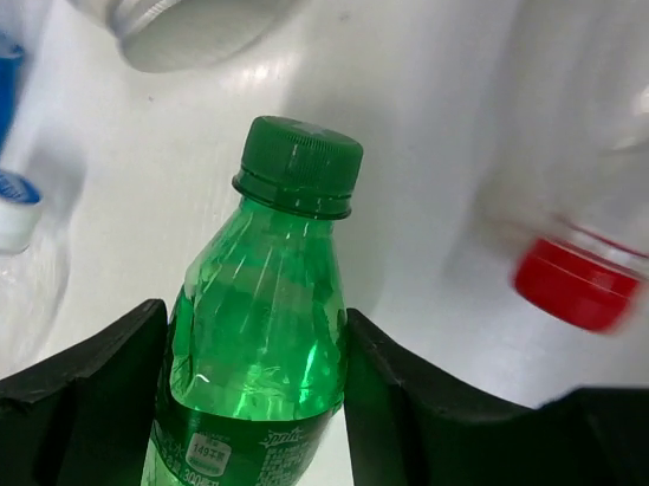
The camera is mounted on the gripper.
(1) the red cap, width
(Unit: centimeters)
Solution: The red cap: about 1.9 centimetres.
